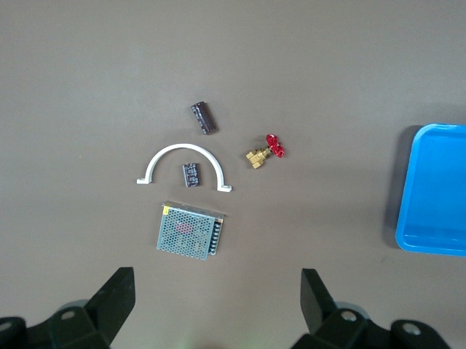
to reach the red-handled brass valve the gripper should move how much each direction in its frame Move 5.2 cm right, 6.8 cm up and 41.4 cm forward.
